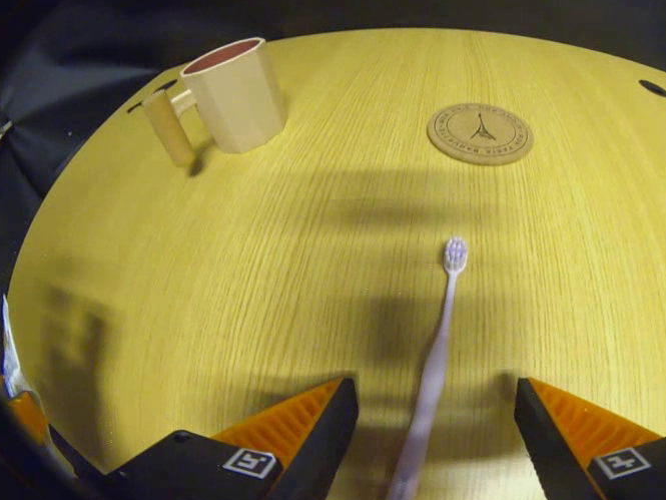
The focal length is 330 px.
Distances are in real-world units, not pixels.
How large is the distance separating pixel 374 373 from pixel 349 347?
0.022m

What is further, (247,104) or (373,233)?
(247,104)

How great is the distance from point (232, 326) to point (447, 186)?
183 mm

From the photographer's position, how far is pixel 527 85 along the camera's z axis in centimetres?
27.4

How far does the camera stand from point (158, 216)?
27.3 cm

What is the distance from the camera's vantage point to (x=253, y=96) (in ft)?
0.806

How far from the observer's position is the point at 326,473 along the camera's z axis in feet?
0.319

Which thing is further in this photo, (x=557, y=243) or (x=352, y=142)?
(x=352, y=142)

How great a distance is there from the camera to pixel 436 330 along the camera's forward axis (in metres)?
0.166

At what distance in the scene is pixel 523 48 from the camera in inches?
12.94

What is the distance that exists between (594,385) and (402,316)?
0.404 feet

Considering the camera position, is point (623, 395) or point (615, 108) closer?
point (623, 395)

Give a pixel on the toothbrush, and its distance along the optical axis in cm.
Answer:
[431,369], 14.7 cm

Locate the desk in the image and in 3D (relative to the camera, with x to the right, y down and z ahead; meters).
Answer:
[634, 279], at (0.193, 0.023, 0.142)

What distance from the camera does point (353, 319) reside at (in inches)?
7.12

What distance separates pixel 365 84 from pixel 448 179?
0.618ft

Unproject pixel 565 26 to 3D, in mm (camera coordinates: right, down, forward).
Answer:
(335, -430, 298)

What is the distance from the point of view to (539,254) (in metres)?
0.172

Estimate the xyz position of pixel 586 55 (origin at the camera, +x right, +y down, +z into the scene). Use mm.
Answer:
(371, -370, 305)
